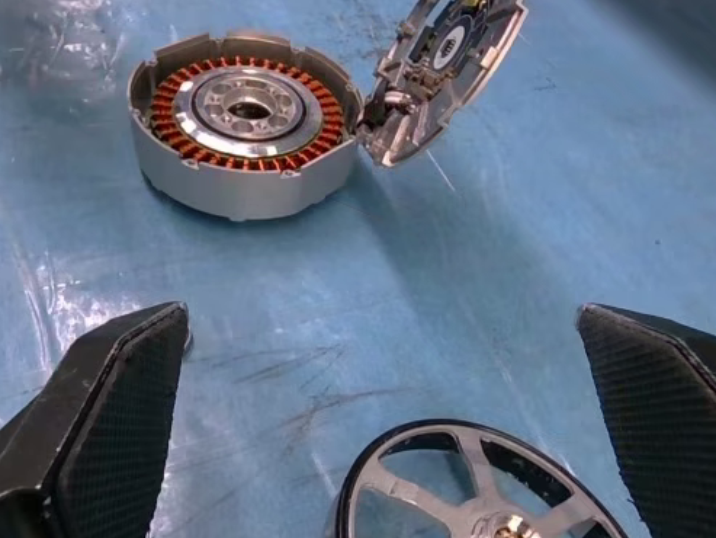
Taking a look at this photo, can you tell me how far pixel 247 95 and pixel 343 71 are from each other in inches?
1.79

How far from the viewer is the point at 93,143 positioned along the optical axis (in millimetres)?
245

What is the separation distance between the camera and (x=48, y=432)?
0.200 ft

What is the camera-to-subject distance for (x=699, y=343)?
8.0 cm

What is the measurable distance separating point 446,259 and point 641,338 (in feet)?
0.512

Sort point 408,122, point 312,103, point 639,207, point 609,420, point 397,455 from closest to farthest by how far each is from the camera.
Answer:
point 609,420 → point 397,455 → point 408,122 → point 312,103 → point 639,207

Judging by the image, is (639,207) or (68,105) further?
(639,207)

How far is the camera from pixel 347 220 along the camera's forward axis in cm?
24.2

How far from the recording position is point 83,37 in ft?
0.971

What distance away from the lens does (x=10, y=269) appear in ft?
0.632

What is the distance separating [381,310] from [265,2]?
9.59 inches

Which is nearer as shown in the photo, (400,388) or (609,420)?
(609,420)

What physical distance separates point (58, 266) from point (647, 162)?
303 millimetres

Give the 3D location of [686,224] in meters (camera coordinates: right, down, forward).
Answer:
(0.165, -0.022, 0.297)

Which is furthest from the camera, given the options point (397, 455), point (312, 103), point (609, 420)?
point (312, 103)

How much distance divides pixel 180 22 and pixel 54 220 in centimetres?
16.7

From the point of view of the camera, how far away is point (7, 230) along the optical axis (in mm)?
204

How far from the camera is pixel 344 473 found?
0.567 feet

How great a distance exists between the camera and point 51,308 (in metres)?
0.186

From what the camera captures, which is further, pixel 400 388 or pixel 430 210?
pixel 430 210

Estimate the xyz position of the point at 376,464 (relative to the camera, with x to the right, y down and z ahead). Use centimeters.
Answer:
(0.5, 5.2, 15.2)

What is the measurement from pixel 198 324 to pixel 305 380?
42mm

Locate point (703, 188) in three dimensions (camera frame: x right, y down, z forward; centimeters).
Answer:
(18.8, -4.4, 32.2)
